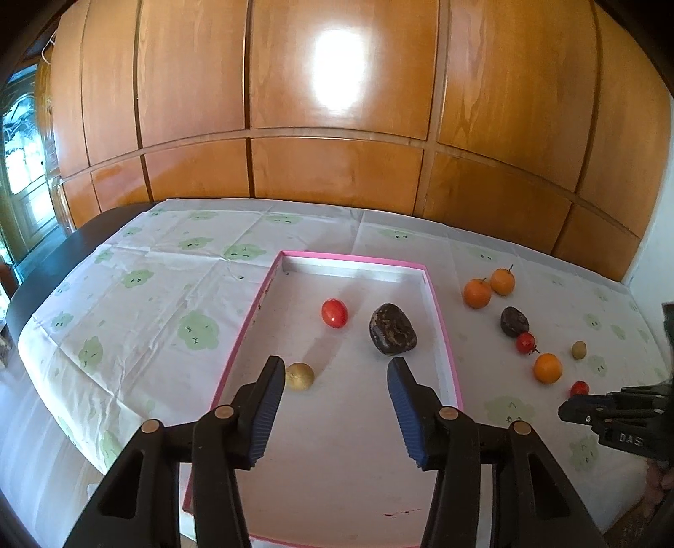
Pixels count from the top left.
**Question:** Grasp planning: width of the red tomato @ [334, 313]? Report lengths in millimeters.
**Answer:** My estimate is 27 millimeters.

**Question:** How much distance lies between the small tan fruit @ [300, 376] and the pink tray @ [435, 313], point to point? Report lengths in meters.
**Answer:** It comes to 0.153 meters.

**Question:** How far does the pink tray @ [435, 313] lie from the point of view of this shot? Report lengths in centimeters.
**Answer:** Roughly 26.0 centimeters.

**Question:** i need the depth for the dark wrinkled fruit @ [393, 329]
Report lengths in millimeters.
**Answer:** It's roughly 229 millimeters from the lens.

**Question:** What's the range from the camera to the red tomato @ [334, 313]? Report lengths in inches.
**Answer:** It's about 10.0 inches away.

